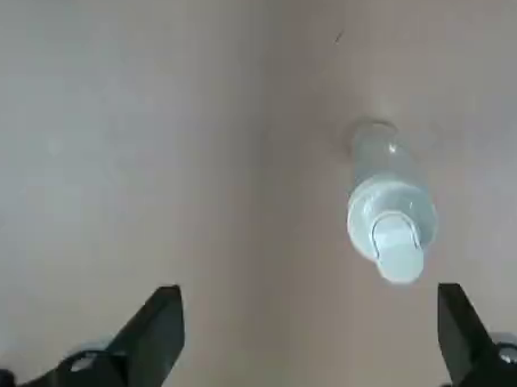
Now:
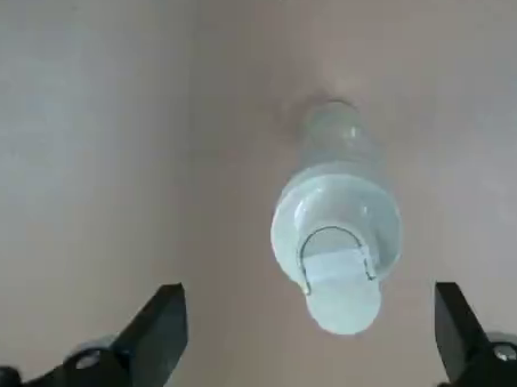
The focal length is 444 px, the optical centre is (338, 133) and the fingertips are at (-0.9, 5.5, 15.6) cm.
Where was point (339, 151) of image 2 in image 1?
[385, 163]
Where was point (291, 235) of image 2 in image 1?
[363, 223]
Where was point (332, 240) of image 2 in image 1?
[391, 222]
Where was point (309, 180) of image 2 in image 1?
[371, 185]
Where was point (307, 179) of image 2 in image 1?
[370, 185]
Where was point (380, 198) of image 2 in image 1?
[421, 197]
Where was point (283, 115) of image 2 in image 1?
[335, 136]
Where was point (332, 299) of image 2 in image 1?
[394, 259]
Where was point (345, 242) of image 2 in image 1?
[400, 223]
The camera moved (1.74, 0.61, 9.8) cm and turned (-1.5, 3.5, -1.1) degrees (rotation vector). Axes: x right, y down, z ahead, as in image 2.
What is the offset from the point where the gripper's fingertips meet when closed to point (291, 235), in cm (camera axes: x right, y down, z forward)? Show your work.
In image 1: (363, 223)
Lens distortion: small
Without the rotation = (363, 223) rotated by (1.5, -3.5, 1.1) degrees = (334, 211)
Shift in x = 334 - 291 = 43 px
Pixels from centre = 334 - 338 = -4 px
Depth = (focal length * move right - pixels from centre * move ahead) / shift = (444 * 1.74 - (-4) * 9.8) / 43 = (772.56 - (-39.2)) / 43 = 811.76 / 43 = 18.9 cm
Right of the camera = (x - centre x) * depth / focal length = (291 - 338) * 18.9 / 444 = -2.0 cm
Down from the camera = (y - centre y) * depth / focal length = (235 - 133) * 18.9 / 444 = 4.3 cm
From the fingertips = (right, down, depth) - fingertips = (-2.0, 4.3, 18.9) - (-0.9, 5.5, 15.6) = (-1.1, -1.2, 3.3) cm
If I closed now, would that point be between the fingertips? no
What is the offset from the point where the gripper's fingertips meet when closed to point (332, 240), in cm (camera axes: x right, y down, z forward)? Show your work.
In image 1: (391, 222)
Lens distortion: small
Without the rotation = (391, 222) rotated by (1.5, -3.5, 1.1) degrees = (362, 210)
Shift in x = 362 - 332 = 30 px
Pixels from centre = 362 - 338 = 24 px
Depth = (focal length * move right - pixels from centre * move ahead) / shift = (444 * 1.74 - 24 * 9.8) / 30 = (772.56 - 235.2) / 30 = 537.36 / 30 = 17.9 cm
Right of the camera = (x - centre x) * depth / focal length = (332 - 338) * 17.9 / 444 = -0.2 cm
Down from the camera = (y - centre y) * depth / focal length = (240 - 133) * 17.9 / 444 = 4.3 cm
From the fingertips = (right, down, depth) - fingertips = (-0.2, 4.3, 17.9) - (-0.9, 5.5, 15.6) = (0.7, -1.2, 2.3) cm
If I closed now, would that point be between the fingertips? no
